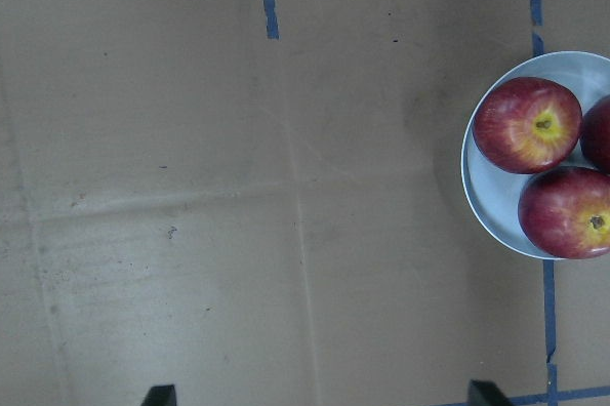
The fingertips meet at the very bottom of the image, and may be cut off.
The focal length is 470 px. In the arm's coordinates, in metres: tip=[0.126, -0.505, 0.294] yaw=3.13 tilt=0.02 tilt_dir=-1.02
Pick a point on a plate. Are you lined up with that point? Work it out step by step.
Plate: at (492, 189)
Where the gripper would land: (302, 261)
Offset right in the image ≈ 0.177 m
Offset up in the image ≈ 0.066 m
Image right, in the arm's axes = (cos(yaw), sin(yaw)) = (cos(3.13), sin(3.13)) = (-1.000, 0.012)
Image up, in the arm's axes = (-sin(yaw), cos(yaw)) = (-0.012, -1.000)
Move = offset right × image right + offset up × image up = 0.177 × (-1.000, 0.012) + 0.066 × (-0.012, -1.000) = (-0.178, -0.064) m
Goal = tip + move = (0.126, -0.505) + (-0.178, -0.064) = (-0.052, -0.569) m
Length of the move = √((-0.178)² + (-0.064)²) = 0.189 m
Lined up (within 0.02 m)? 0.189 ≥ 0.02, so no
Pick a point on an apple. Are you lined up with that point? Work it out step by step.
Apple: at (526, 122)
Where the gripper would land: (302, 261)
Offset right in the image ≈ 0.174 m
Offset up in the image ≈ 0.118 m
Image right, in the arm's axes = (cos(yaw), sin(yaw)) = (cos(3.13), sin(3.13)) = (-1.000, 0.012)
Image up, in the arm's axes = (-sin(yaw), cos(yaw)) = (-0.012, -1.000)
Move = offset right × image right + offset up × image up = 0.174 × (-1.000, 0.012) + 0.118 × (-0.012, -1.000) = (-0.175, -0.116) m
Goal = tip + move = (0.126, -0.505) + (-0.175, -0.116) = (-0.049, -0.621) m
Length of the move = √((-0.175)² + (-0.116)²) = 0.210 m
Lined up (within 0.02 m)? 0.210 ≥ 0.02, so no
